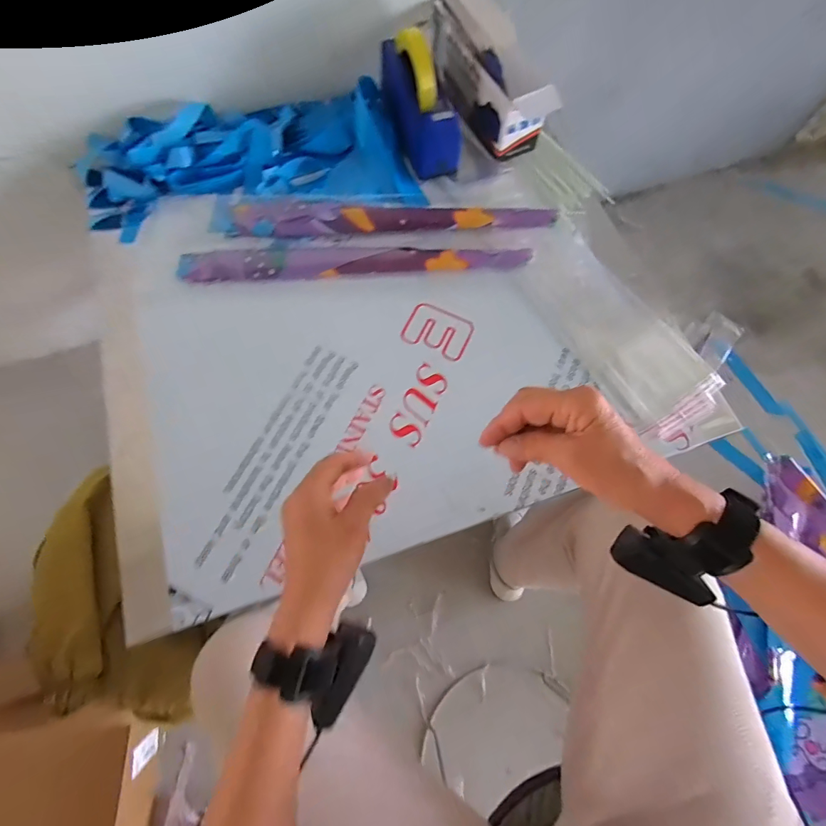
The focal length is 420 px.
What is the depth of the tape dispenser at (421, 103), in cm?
66.7
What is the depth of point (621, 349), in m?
0.60
